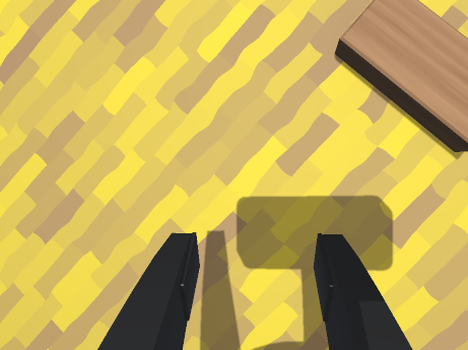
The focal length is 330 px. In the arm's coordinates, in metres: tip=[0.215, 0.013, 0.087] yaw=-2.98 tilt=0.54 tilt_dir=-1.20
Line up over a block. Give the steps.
Block: at (429, 69)
Spot straight below the gripper: (267, 228)
Offset right in the picture ~ 0.065 m
Offset up in the picture ~ 0.067 m
Picture right, in the arm's axes = (cos(yaw), sin(yaw)) = (cos(-2.98), sin(-2.98)) = (-0.987, -0.161)
Picture up, in the arm's axes = (-sin(yaw), cos(yaw)) = (0.161, -0.987)
Move = offset right * picture right + offset up * picture up = 0.065 * (-0.987, -0.161) + 0.067 * (0.161, -0.987) = (-0.053, -0.077) m
New position = tip + move = (0.215, 0.013) + (-0.053, -0.077) = (0.162, -0.064) m
Length of the move = sqrt((-0.053)**2 + (-0.077)**2) = 0.093 m
Lined up before moving (within 0.02 m)? 0.093 >= 0.02, so no
